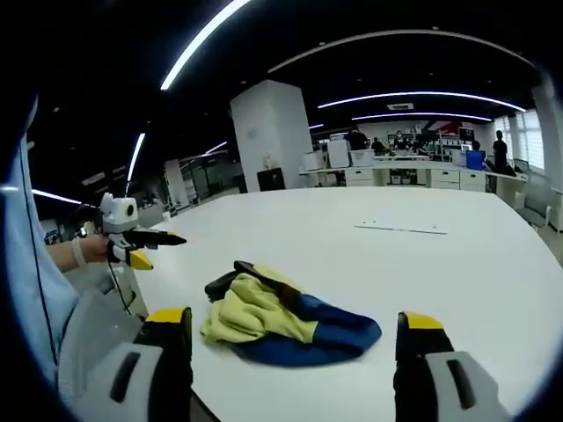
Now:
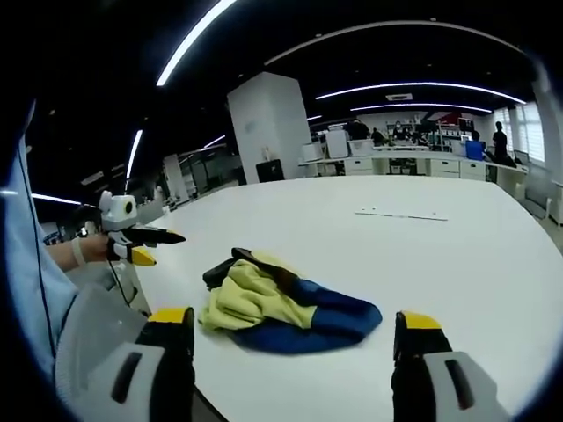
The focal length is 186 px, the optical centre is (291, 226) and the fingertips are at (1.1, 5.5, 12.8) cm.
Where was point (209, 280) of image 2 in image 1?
[212, 292]
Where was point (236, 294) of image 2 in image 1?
[238, 307]
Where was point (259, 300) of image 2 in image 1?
[262, 314]
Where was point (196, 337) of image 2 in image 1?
[195, 340]
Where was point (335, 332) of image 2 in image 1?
[336, 347]
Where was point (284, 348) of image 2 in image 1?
[286, 361]
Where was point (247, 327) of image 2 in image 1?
[250, 340]
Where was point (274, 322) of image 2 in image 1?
[276, 336]
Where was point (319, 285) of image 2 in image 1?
[321, 301]
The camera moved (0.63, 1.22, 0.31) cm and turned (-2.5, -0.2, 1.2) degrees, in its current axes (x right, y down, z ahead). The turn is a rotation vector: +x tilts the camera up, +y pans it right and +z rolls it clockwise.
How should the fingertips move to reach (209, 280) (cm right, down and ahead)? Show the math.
Match in image 1: (212, 292)
Lens distortion: too large to triangulate
Depth ≈ 30.3 cm
Right of the camera ≈ -14.8 cm
Down from the camera ≈ 9.9 cm
Offset = (right, down, depth) − fingertips = (-14.8, 9.9, 30.3) − (1.1, 5.5, 12.8) = (-15.9, 4.4, 17.5) cm
Is that point where the fingertips would close? no
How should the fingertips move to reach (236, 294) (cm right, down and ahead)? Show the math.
Match in image 1: (238, 307)
Lens distortion: small
With the camera's turn undone = (238, 307) rotated by (2.5, 0.2, -1.2) degrees = (241, 299)
Shift in x = 241 − 236 = 5 px, too small to triangulate
Depth ≈ 25.9 cm
Right of the camera ≈ -8.4 cm
Down from the camera ≈ 10.3 cm
Offset = (right, down, depth) − fingertips = (-8.4, 10.3, 25.9) − (1.1, 5.5, 12.8) = (-9.5, 4.8, 13.1) cm
Is that point where the fingertips would close? no
